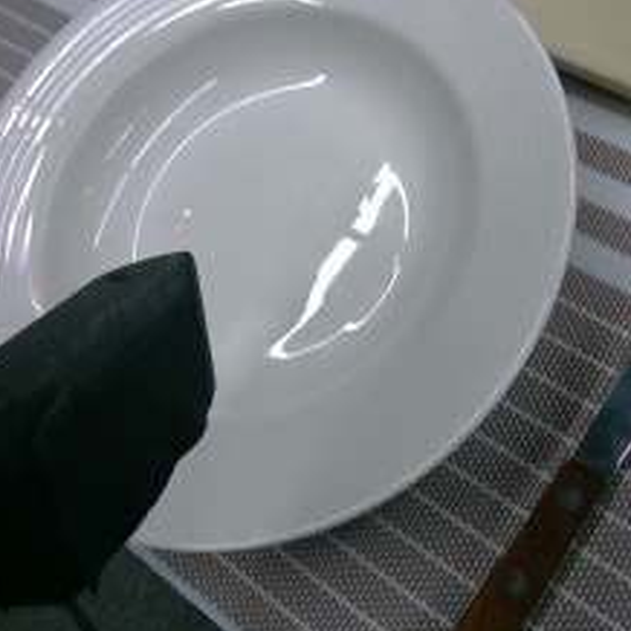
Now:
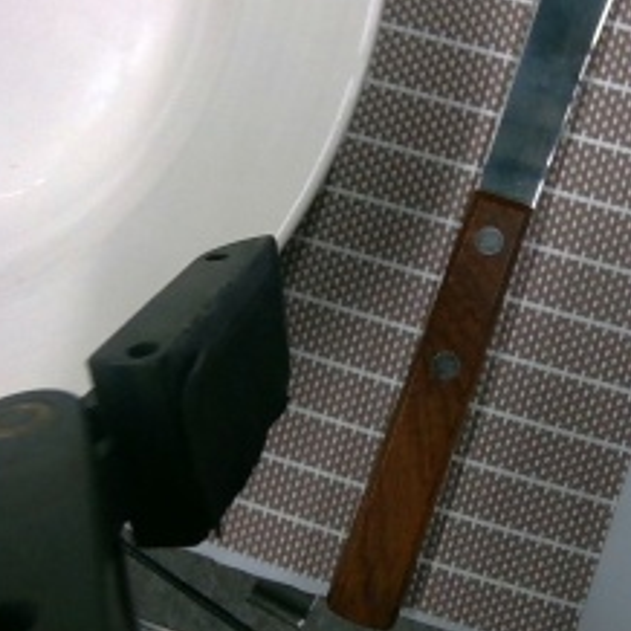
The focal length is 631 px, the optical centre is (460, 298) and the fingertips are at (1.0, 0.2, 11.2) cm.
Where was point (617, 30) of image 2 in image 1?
out of view
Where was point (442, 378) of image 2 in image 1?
[510, 593]
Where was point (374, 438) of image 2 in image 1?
[445, 626]
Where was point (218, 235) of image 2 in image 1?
[394, 443]
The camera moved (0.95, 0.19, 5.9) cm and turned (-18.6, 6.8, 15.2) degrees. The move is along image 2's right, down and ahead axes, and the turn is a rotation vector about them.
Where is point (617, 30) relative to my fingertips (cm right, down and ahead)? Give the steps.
Match in image 1: out of view, so can't triangulate
Depth ≈ 13.8 cm
Right of the camera = (x − centre x) × depth ÷ focal length = (617 − 460) × 13.8 ÷ 631 = 3.4 cm
Down from the camera = (y − centre y) × depth ÷ focal length = (30 − 298) × 13.8 ÷ 631 = -5.9 cm
From the fingertips = (right, down, depth) − fingertips = (3.4, -5.9, 13.8) − (1.0, 0.2, 11.2) = (2.4, -6.1, 2.6) cm
Would closing now pinch that exact spot? no
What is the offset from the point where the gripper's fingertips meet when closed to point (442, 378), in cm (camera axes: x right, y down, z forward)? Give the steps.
Match in image 1: (510, 593)
Lens distortion: small
Without the rotation = (510, 593) rotated by (18.6, -6.8, -15.2) degrees = (477, 359)
Disparity in x = 477 − 442 = 35 px
Pixels from centre = 477 − 460 = 17 px
Depth = (focal length × move right − pixels from centre × move ahead) ÷ disparity = (631 × 0.95 − 17 × 5.9) ÷ 35 = (599.45 − 100.3) ÷ 35 = 499.15 ÷ 35 = 14.3 cm
Right of the camera = (x − centre x) × depth ÷ focal length = (442 − 460) × 14.3 ÷ 631 = -0.4 cm
Down from the camera = (y − centre y) × depth ÷ focal length = (378 − 298) × 14.3 ÷ 631 = 1.8 cm
From the fingertips = (right, down, depth) − fingertips = (-0.4, 1.8, 14.3) − (1.0, 0.2, 11.2) = (-1.4, 1.6, 3.1) cm
Would closing now pinch that exact spot? no
